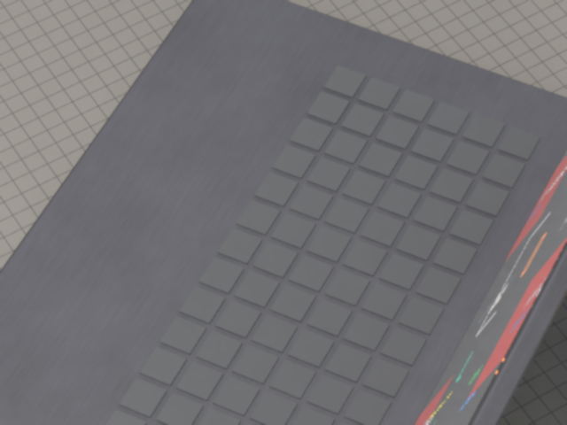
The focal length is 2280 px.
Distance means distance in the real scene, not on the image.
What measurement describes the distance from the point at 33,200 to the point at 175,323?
11.4 centimetres

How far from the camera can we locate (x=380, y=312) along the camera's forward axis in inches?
41.79

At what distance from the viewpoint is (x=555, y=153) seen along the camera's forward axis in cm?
111.6

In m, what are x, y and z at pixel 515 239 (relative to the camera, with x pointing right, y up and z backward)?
(0.110, -0.013, -1.085)

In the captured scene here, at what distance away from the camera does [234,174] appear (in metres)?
1.12

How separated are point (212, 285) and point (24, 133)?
0.478 feet

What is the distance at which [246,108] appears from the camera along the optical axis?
1.14 m

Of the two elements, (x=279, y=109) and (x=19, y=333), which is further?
(x=279, y=109)

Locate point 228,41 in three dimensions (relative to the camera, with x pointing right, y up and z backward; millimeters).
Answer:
(-28, 88, -1170)

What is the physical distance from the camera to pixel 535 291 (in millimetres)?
859

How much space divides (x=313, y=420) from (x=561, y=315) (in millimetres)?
133

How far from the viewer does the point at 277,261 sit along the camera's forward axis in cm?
108.2

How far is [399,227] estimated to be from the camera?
109.1 cm

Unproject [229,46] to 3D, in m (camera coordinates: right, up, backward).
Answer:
(-0.028, 0.085, -1.168)

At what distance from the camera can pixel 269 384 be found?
3.411ft

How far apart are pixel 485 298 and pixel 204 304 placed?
131mm

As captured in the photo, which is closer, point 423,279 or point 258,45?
point 423,279

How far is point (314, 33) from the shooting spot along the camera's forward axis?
1171mm

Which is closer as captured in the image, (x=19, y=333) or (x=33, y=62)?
(x=19, y=333)

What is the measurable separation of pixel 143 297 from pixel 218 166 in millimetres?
84

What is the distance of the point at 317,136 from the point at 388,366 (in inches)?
5.52
